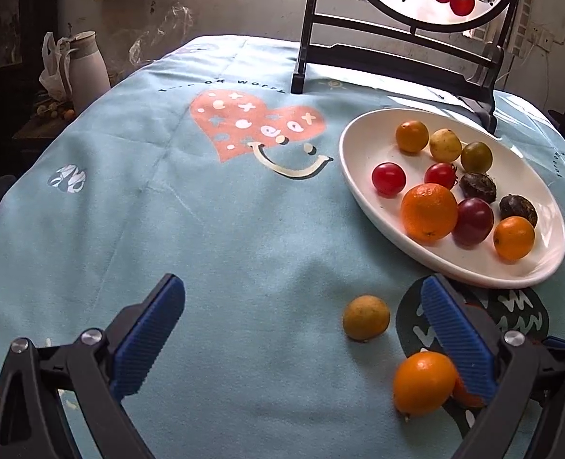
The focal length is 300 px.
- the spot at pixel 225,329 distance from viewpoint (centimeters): 16.4
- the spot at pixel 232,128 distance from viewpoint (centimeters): 28.9
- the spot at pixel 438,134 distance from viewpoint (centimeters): 28.2
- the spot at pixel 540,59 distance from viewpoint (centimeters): 73.9
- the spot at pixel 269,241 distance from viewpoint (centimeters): 20.8
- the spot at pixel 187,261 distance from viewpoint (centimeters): 18.9
